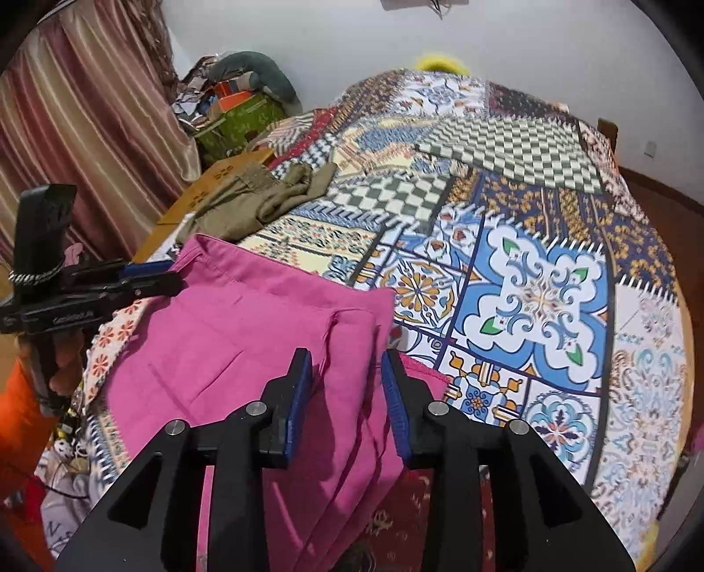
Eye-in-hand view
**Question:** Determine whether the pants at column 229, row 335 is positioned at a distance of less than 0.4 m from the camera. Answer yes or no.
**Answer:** Yes

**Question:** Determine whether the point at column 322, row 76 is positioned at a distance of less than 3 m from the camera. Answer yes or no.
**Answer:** Yes

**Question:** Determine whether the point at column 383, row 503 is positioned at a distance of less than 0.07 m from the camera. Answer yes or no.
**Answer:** No

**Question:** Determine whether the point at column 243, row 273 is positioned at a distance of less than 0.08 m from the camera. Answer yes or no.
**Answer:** No

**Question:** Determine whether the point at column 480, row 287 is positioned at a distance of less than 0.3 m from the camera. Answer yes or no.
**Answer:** Yes

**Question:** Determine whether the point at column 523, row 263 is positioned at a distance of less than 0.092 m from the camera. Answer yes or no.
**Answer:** No

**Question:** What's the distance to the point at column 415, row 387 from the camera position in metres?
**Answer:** 0.088

